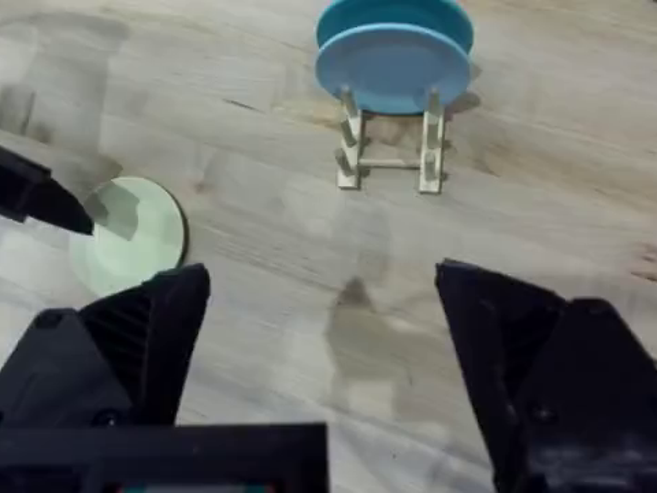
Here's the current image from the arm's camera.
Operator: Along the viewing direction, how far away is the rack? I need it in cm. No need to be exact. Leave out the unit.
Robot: 43
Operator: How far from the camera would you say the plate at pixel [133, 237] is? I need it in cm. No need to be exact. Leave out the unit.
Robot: 46
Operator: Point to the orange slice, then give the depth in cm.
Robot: not in the image
